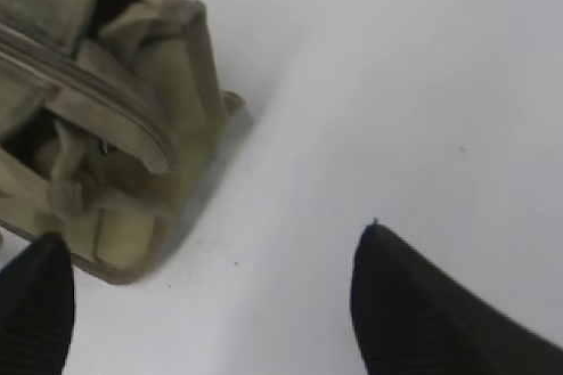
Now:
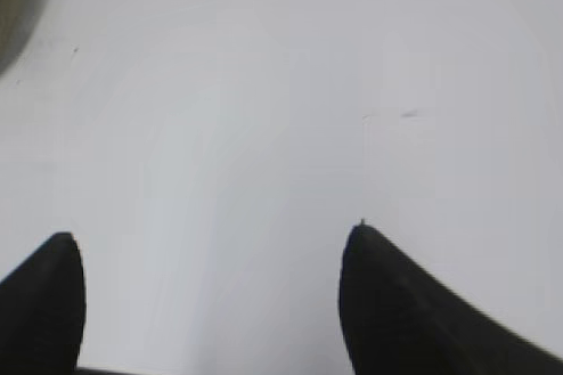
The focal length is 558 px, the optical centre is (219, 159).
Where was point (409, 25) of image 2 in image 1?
out of view
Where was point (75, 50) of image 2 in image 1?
[233, 262]
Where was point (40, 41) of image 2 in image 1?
[199, 239]
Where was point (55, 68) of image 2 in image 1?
[207, 280]
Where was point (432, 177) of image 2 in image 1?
out of view
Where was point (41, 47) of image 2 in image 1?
[199, 247]
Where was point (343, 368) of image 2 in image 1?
out of view
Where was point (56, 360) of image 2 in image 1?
on the gripper
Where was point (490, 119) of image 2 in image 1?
out of view
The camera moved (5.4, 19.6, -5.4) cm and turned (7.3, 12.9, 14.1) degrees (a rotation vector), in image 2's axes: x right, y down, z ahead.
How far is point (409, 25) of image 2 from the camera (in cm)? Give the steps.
Same point in image 1: out of view, so can't triangulate
Depth by eye ≈ 41.2 cm
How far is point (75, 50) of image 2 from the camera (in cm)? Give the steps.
Same point in image 1: (233, 262)
Lens distortion: small
Without the rotation = (233, 262) rotated by (-7.3, -12.9, -14.1) degrees = (141, 348)
Shift in y = 348 − 50 = 298 px
Pixels from centre = 348 − 159 = 189 px
Depth = (focal length × move down − pixels from centre × move ahead) ÷ shift = (558 × 19.6 − 189 × (-5.4)) ÷ 298 = (10936.8 − (-1020.6)) ÷ 298 = 11957.4 ÷ 298 = 40.1 cm
